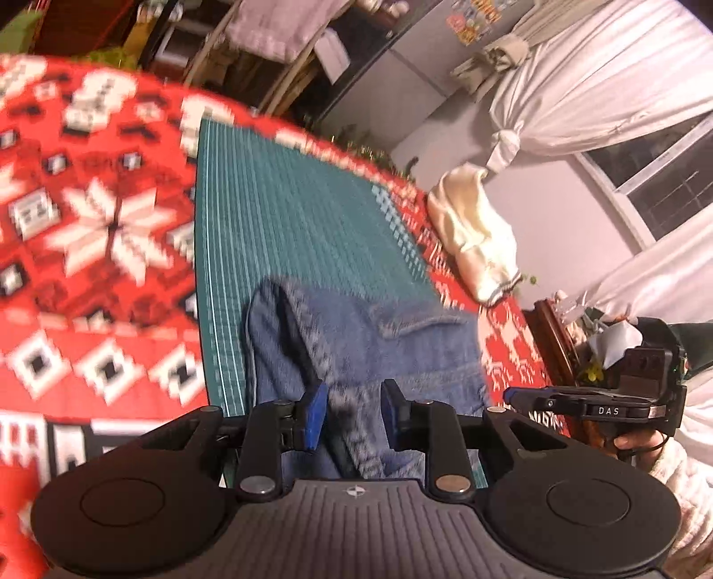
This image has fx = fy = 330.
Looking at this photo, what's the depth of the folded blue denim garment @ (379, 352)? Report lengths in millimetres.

247 millimetres or so.

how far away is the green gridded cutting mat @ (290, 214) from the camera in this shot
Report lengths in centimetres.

About 31.3 centimetres.

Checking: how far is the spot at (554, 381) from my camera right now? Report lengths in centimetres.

89.3 centimetres, roughly.

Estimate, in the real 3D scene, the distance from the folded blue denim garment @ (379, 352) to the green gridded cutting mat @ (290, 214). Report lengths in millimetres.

They're about 164 millimetres apart.

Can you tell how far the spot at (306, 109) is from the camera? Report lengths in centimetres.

About 149.0 centimetres.

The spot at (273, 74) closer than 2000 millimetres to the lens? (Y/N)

Y

